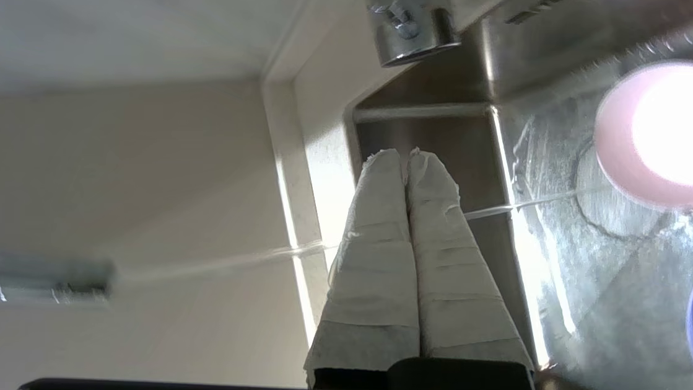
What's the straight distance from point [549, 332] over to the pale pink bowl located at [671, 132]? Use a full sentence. Point [549, 332] and the pale pink bowl located at [671, 132] sit about 30.0 cm from each other.
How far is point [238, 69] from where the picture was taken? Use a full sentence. The estimated depth of point [238, 69] from the camera is 60.0 cm.
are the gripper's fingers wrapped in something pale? yes, they are
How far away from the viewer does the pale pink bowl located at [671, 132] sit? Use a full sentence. The pale pink bowl located at [671, 132] appears at a camera distance of 33.8 cm.
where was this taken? at a metal sink
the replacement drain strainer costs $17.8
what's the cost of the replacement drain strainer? the replacement drain strainer costs $17.8.
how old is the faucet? i can't tell its age from a photo.
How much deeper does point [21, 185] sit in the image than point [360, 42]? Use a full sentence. The depth offset of point [21, 185] relative to point [360, 42] is 10.3 cm.
